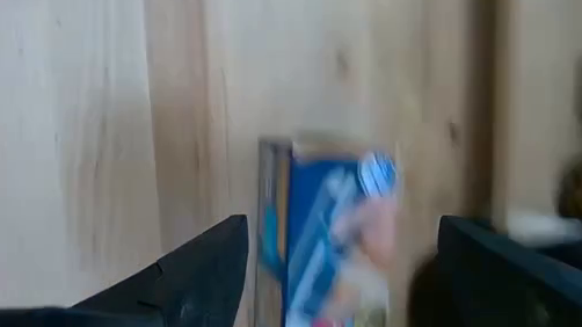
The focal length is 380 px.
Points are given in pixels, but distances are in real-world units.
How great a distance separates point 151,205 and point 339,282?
10.6 cm

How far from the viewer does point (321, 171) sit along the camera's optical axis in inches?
6.67

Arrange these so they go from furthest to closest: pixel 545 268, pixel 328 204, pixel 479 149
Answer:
pixel 479 149, pixel 328 204, pixel 545 268

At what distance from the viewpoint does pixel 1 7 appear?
0.173m

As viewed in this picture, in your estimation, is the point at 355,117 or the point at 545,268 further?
the point at 355,117

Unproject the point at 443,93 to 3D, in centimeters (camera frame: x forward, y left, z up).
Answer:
(25.8, -10.7, 4.9)

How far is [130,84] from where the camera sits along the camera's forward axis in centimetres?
19.3

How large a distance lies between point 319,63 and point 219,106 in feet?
0.215

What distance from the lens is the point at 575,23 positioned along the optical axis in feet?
0.765

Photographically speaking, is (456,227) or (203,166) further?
(203,166)

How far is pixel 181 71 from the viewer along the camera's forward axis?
201mm

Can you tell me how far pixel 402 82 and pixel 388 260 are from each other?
4.79 inches

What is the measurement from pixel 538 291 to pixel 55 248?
8.06 inches

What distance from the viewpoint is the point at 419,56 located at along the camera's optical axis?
0.249 metres

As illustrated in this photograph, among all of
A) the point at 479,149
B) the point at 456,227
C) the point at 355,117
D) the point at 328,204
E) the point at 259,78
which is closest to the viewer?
the point at 456,227

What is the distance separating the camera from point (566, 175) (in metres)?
0.242

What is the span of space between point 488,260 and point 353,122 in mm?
166

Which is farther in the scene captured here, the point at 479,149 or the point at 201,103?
the point at 479,149

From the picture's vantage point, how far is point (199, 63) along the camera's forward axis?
0.203 meters

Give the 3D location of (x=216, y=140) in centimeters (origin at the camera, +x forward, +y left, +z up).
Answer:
(21.0, 4.1, 1.2)

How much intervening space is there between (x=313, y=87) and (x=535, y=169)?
0.153 m

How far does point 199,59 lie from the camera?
0.203 metres

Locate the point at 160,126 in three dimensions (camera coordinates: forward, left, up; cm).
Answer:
(20.0, 6.8, 1.9)
